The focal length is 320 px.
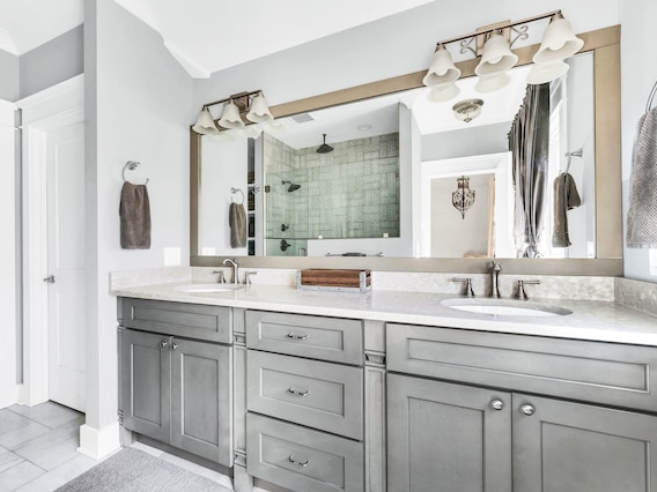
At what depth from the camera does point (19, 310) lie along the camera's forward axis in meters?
2.29

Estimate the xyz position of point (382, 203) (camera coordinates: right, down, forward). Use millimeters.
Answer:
(314, -249, 1904)

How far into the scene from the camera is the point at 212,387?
61.3 inches

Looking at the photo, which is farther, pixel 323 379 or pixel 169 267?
pixel 169 267

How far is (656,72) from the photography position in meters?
1.25

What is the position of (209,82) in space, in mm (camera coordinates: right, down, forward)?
(-900, -1236, 2381)

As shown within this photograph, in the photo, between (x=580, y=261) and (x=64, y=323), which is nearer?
(x=580, y=261)

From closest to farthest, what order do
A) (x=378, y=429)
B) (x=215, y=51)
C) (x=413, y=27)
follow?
(x=378, y=429) → (x=413, y=27) → (x=215, y=51)

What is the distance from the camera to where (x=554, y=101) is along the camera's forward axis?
1.60 meters

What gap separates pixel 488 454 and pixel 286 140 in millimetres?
1977

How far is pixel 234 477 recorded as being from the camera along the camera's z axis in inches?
61.6

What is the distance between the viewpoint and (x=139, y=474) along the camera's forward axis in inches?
64.0

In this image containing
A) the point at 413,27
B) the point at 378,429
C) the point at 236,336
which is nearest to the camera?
the point at 378,429

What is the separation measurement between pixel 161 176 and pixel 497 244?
2166 mm

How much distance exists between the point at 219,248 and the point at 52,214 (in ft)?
4.08

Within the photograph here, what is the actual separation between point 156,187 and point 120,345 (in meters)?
1.05

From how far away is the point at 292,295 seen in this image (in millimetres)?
1698

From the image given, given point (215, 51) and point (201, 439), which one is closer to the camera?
point (201, 439)

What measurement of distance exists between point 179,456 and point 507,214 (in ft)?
7.26

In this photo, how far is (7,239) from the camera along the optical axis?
2.22 m

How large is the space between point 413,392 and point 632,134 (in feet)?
4.68

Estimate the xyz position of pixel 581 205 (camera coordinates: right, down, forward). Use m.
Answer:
(1.19, -0.19, 1.56)

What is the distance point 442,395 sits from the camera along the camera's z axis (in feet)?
3.77
